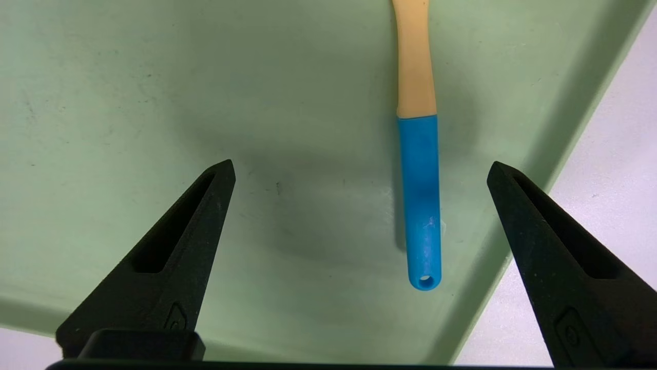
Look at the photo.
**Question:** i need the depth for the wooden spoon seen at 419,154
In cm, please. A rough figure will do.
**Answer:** roughly 13 cm

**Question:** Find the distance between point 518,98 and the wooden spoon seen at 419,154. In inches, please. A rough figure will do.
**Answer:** roughly 2 in

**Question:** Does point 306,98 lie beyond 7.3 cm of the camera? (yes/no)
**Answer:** yes

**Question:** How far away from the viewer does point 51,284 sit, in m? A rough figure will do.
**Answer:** roughly 0.18 m

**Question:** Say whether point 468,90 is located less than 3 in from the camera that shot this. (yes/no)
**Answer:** no

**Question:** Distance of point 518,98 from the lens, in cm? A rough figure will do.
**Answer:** roughly 13 cm

